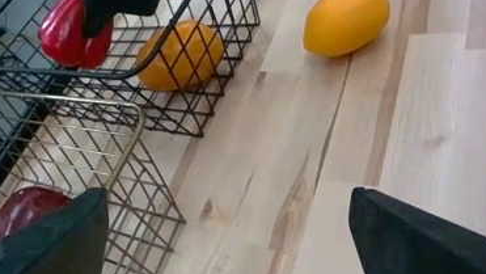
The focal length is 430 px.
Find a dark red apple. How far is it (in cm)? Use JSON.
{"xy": [36, 201], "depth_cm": 35.0}
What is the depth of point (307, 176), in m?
0.335
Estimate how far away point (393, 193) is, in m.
0.297
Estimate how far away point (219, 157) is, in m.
0.384
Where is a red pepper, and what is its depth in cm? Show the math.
Location: (79, 53)
Opposite edges: (49, 12), (104, 60)
Size in the image = √((104 − 49)² + (60 − 12)²) = 73 px
Actual size ≈ 7.2 cm
Depth = focal length × actual size / size in the image = 430 × 7.2 / 73 = 42.4 cm
